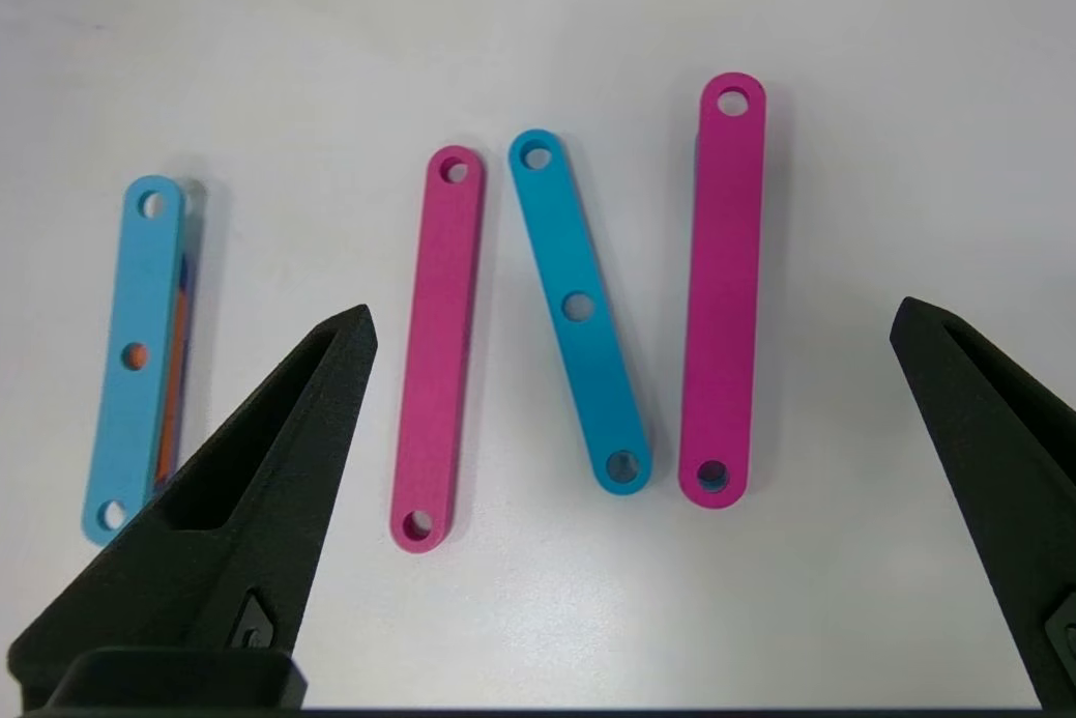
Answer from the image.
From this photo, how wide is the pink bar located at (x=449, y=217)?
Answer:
It measures about 1.9 cm.
